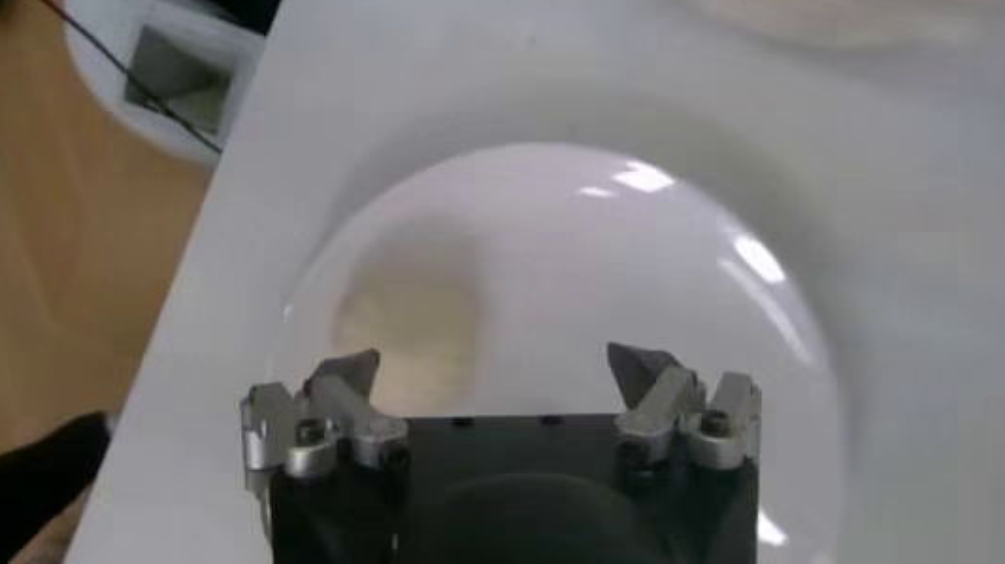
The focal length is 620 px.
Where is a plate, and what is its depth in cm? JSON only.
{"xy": [628, 285], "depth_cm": 35.7}
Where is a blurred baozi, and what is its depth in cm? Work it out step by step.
Pixel: (408, 314)
Edges: (334, 322), (479, 322)
Apparent span = 479 - 334 = 145 px
True span ≈ 8.4 cm
Depth = focal length * true span / apparent span = 620 * 8.4 / 145 = 35.9 cm
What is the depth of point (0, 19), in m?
1.26
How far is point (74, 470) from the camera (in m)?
0.92
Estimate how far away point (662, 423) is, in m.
0.16
